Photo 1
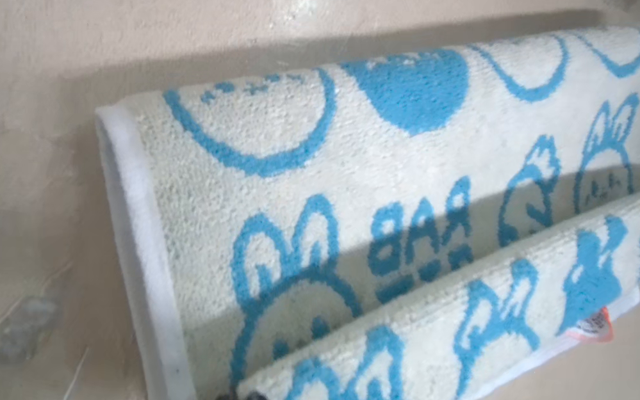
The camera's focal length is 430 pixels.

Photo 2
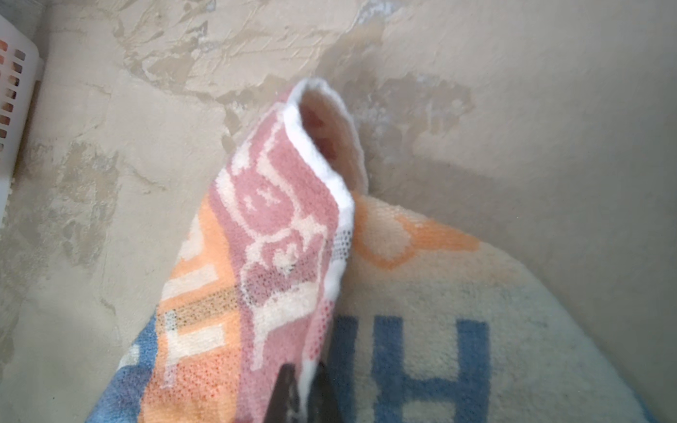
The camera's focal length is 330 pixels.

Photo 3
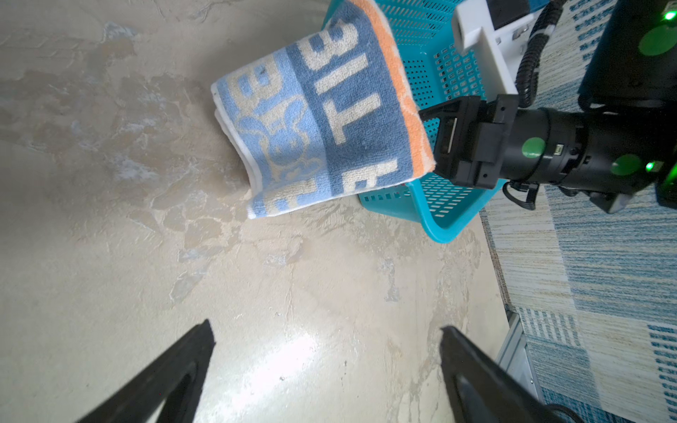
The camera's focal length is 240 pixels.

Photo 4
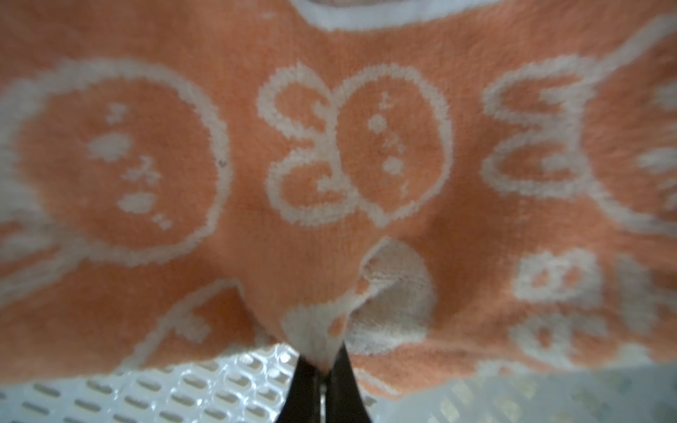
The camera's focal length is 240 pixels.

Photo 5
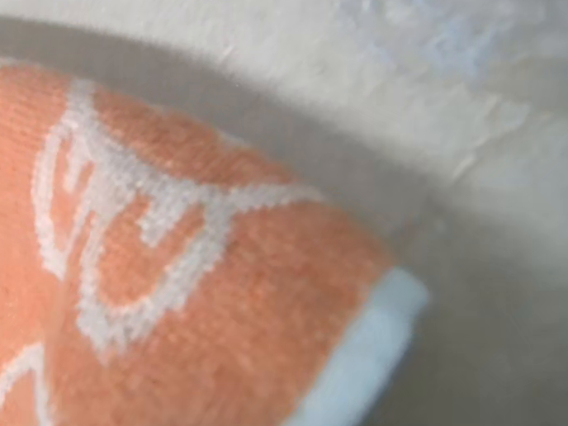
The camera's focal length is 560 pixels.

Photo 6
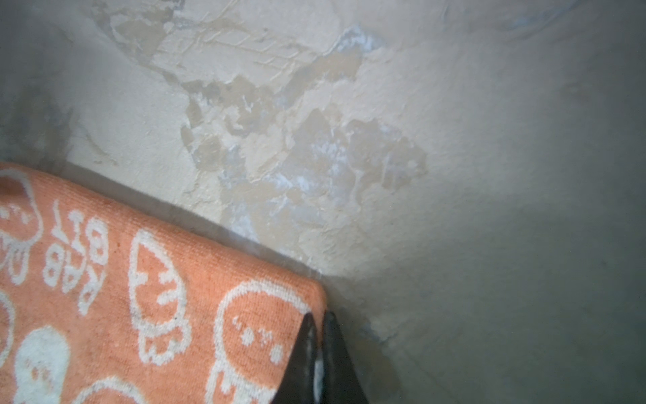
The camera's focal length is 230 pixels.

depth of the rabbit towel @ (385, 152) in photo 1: 141 millimeters
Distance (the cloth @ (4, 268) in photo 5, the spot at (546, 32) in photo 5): 92 millimeters
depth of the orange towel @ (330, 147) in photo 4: 72 millimeters
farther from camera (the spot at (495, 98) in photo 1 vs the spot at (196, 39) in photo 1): the spot at (495, 98) in photo 1
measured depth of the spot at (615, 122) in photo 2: 123 millimeters
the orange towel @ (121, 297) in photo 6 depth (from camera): 118 millimeters
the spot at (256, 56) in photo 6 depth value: 119 millimeters
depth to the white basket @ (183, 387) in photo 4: 107 millimeters
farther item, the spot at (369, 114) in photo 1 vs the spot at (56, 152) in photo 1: the spot at (369, 114) in photo 1
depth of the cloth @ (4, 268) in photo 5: 96 millimeters
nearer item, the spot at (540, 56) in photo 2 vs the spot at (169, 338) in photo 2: the spot at (540, 56) in photo 2
